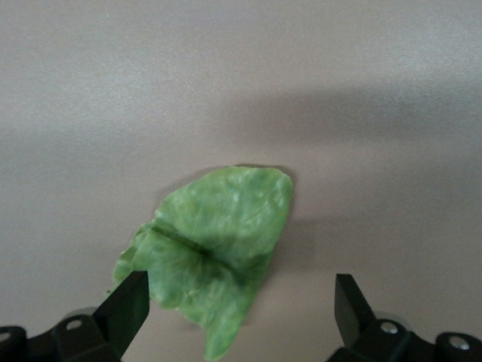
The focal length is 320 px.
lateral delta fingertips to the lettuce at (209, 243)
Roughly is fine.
21 millimetres left

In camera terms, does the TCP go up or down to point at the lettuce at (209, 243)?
up

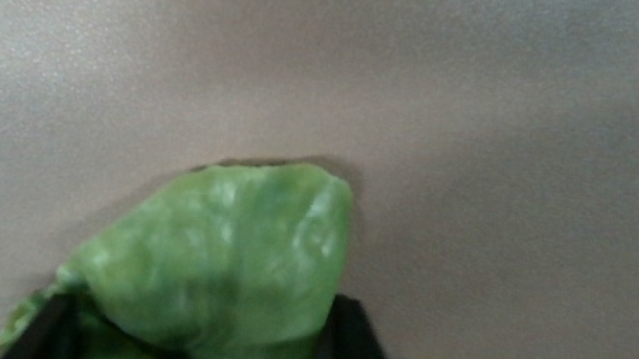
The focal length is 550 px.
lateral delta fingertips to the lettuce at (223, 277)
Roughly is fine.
6 millimetres right

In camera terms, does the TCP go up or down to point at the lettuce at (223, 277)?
up

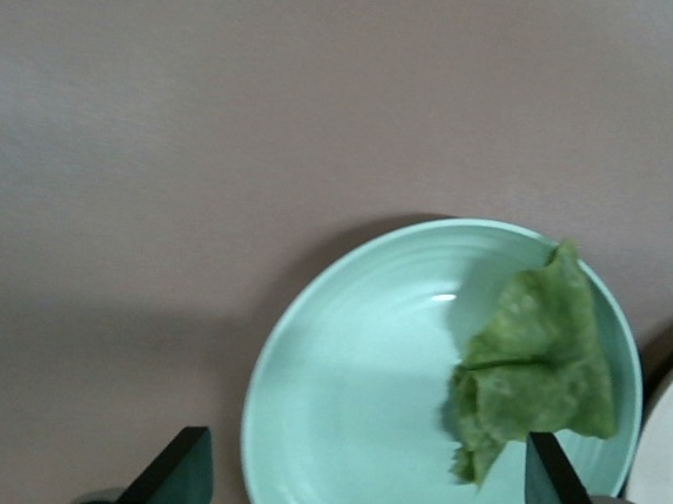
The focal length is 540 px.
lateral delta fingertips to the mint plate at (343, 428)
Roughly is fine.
19 millimetres left

